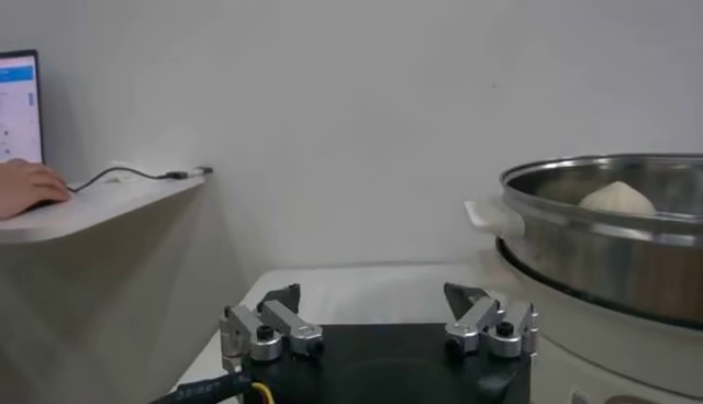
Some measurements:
does the camera sit more than 100 centimetres from pixel x=657, y=211
(yes/no)
no
Order pixel x=32, y=113 and pixel x=638, y=269 by distance to the camera: which is closest? Reply in plain English.
Pretty sure it's pixel x=638, y=269.
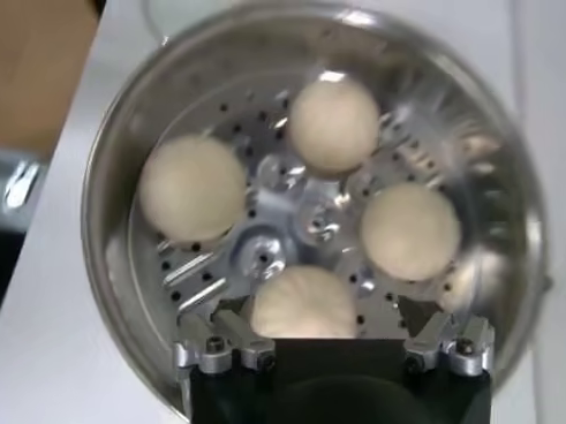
does the camera sit more than 16 centimetres from pixel x=353, y=107
(yes/no)
yes
Order pixel x=491, y=95 and pixel x=258, y=96 by distance to the camera: which is closest? Reply in plain English.
Pretty sure it's pixel x=491, y=95.
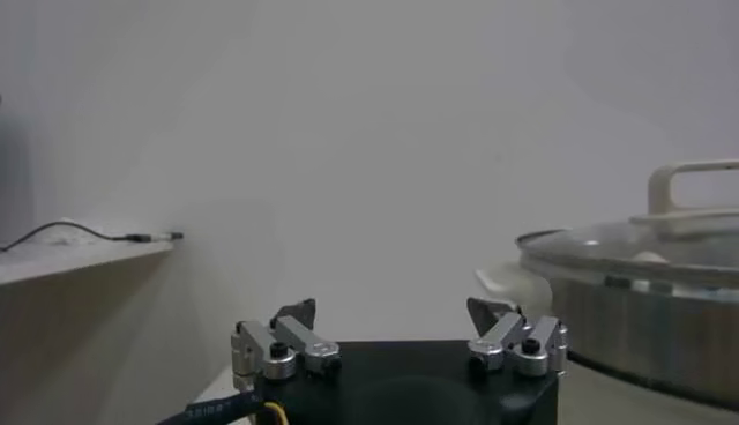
does the camera sit more than 30 centimetres from pixel x=133, y=359
(yes/no)
yes
Order pixel x=535, y=295 and pixel x=305, y=273 by distance to the camera: which is closest? Reply in plain English.
Pretty sure it's pixel x=535, y=295.
